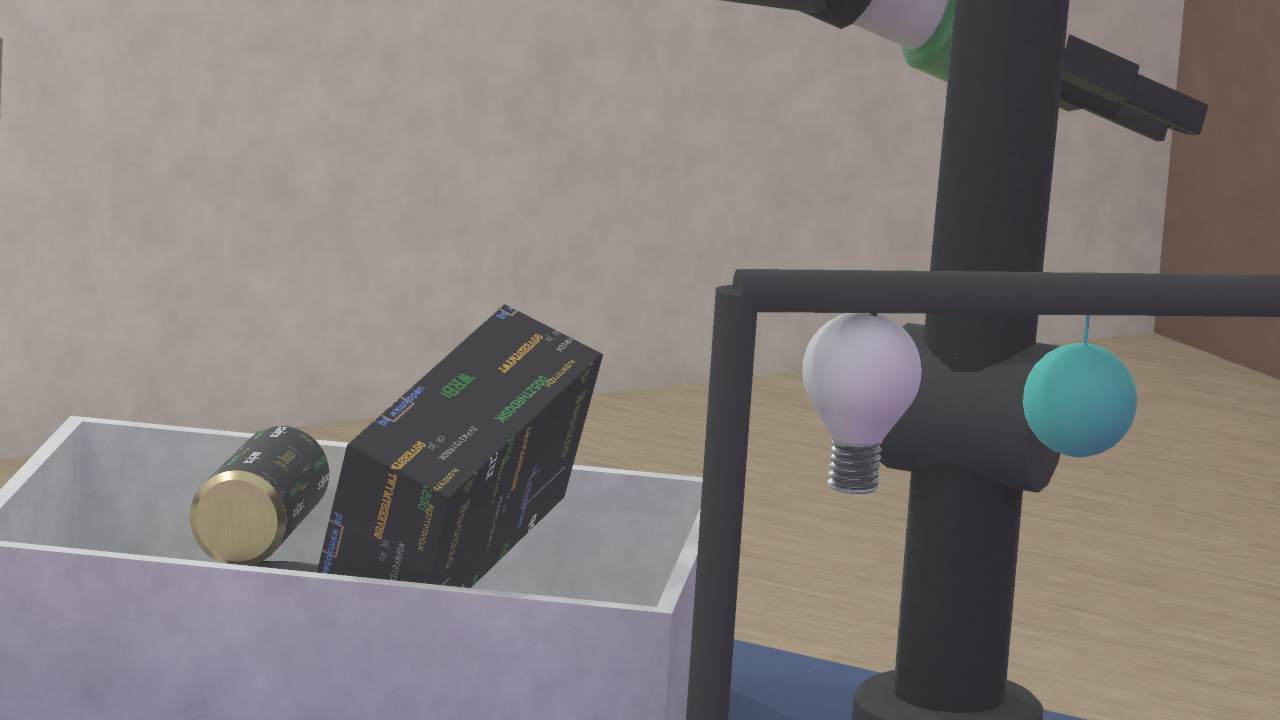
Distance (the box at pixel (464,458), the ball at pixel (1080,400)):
1.1 ft.
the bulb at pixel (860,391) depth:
8.0 ft.
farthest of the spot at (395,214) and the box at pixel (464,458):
The spot at (395,214).
